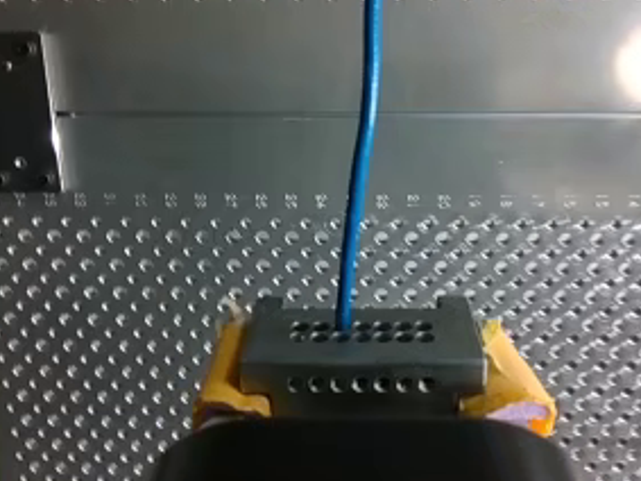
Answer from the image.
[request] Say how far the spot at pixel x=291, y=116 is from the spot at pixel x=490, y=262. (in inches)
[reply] 6.3 in
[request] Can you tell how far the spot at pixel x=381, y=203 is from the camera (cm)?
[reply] 44.3 cm
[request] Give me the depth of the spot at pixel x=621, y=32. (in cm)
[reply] 40.1 cm
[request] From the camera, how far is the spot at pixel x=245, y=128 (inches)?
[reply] 17.2 in
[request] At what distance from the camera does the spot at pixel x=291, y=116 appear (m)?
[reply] 0.433 m
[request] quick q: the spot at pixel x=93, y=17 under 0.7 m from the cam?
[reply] yes
